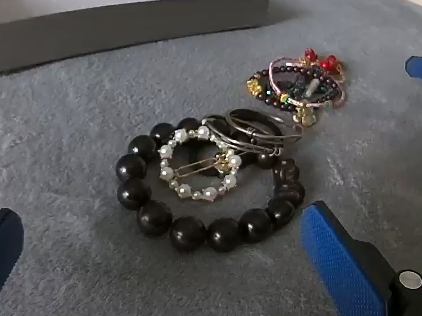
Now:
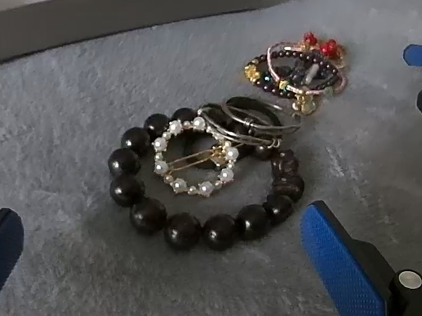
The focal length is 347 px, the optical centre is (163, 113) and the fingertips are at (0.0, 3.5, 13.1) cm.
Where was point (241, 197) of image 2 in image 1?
[245, 203]
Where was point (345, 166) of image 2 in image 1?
[345, 175]
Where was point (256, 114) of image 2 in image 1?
[259, 125]
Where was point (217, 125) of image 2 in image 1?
[221, 134]
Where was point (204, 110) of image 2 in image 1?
[209, 120]
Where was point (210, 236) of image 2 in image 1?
[214, 238]
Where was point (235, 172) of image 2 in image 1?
[238, 179]
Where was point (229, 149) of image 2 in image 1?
[232, 157]
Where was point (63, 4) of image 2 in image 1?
[71, 18]
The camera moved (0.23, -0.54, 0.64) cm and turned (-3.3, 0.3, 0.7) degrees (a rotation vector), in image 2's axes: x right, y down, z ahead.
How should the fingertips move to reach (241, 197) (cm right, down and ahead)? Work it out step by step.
In image 1: (245, 203)
Lens distortion: small
Without the rotation = (245, 203) rotated by (3.3, -0.3, -0.7) degrees = (243, 181)
Disparity in y = 181 - 197 = -16 px
Pixels from centre = 181 - 113 = 68 px
Depth = (focal length * move down - pixels from centre * move ahead) / disparity = (347 * (-0.54) - 68 * 0.64) / (-16) = (-187.38 - 43.52) / (-16) = -230.9 / (-16) = 14.4 cm
Right of the camera ≈ 3.4 cm
Down from the camera ≈ 3.7 cm
From the fingertips = (right, down, depth) - fingertips = (3.4, 3.7, 14.4) - (0.0, 3.5, 13.1) = (3.4, 0.2, 1.3) cm
Between the fingers? maybe
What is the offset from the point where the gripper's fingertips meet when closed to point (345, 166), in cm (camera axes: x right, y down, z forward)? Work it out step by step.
In image 1: (345, 175)
Lens distortion: too large to triangulate
Depth by eye ≈ 16.6 cm
Right of the camera ≈ 9.8 cm
Down from the camera ≈ 2.9 cm
From the fingertips = (right, down, depth) - fingertips = (9.8, 2.9, 16.6) - (0.0, 3.5, 13.1) = (9.8, -0.6, 3.5) cm
Between the fingers? no
